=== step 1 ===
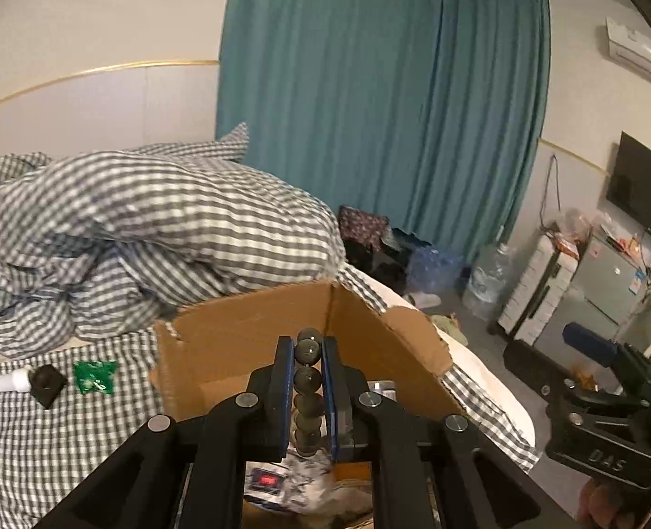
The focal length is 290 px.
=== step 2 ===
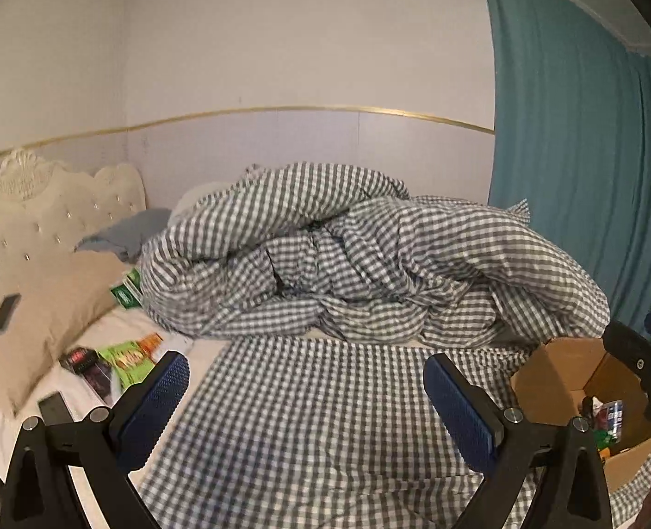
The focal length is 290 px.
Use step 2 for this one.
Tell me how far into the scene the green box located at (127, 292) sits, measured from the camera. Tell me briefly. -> Looks like 67.3 centimeters.
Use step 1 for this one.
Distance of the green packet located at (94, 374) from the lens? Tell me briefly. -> The camera is 32.0 centimeters from the green packet located at (94, 374).
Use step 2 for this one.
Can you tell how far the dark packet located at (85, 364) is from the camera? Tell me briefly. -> About 43.4 centimeters from the camera.
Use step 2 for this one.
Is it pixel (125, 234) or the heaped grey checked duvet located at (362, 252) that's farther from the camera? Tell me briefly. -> I'd go with pixel (125, 234).
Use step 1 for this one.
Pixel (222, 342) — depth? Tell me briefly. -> It's roughly 35.4 centimeters from the lens.
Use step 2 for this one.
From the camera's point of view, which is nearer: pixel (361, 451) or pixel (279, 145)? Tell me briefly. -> Pixel (361, 451).
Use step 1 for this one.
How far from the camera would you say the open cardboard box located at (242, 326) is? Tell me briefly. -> Its depth is about 35.7 centimeters.
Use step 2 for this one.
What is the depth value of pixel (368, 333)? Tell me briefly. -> 62.8 centimeters, roughly.
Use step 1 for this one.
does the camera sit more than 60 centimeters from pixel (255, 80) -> Yes.
